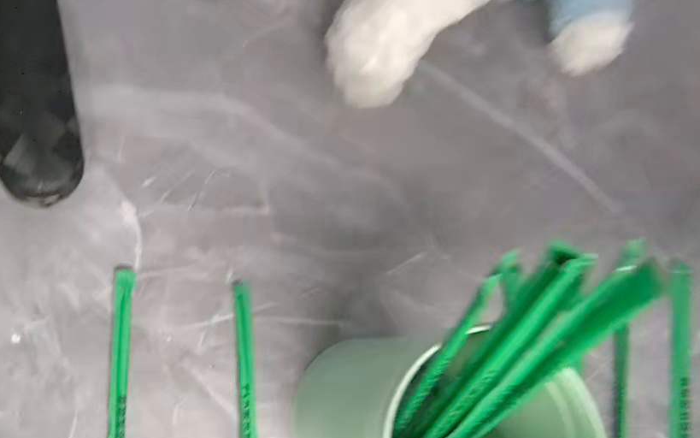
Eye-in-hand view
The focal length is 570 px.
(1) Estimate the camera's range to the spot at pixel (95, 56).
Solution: 0.399 metres
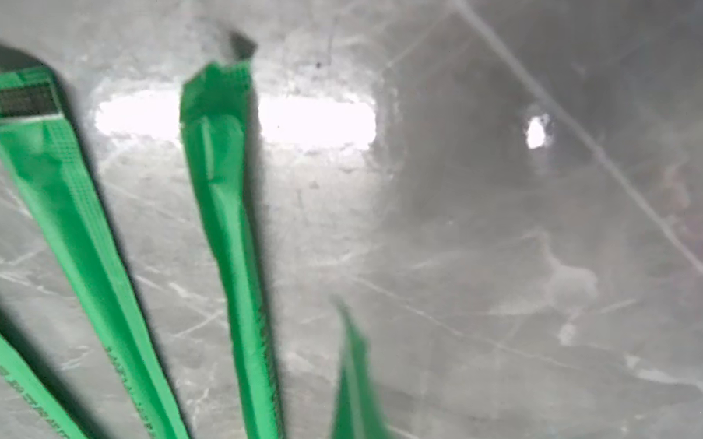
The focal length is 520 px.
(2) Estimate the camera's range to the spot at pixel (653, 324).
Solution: 0.115 metres
